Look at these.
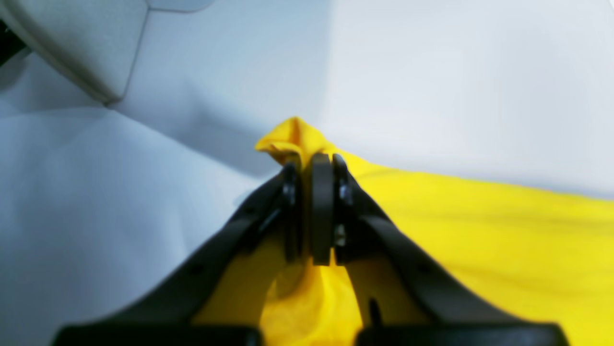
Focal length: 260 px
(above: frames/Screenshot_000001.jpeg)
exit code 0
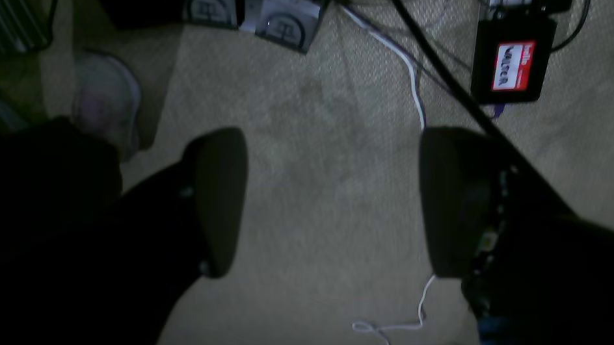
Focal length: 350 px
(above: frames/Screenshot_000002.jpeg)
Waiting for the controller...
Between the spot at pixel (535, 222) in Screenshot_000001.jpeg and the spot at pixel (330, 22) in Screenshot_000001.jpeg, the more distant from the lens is the spot at pixel (330, 22) in Screenshot_000001.jpeg.
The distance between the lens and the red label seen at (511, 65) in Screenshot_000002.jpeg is 51.1 centimetres.
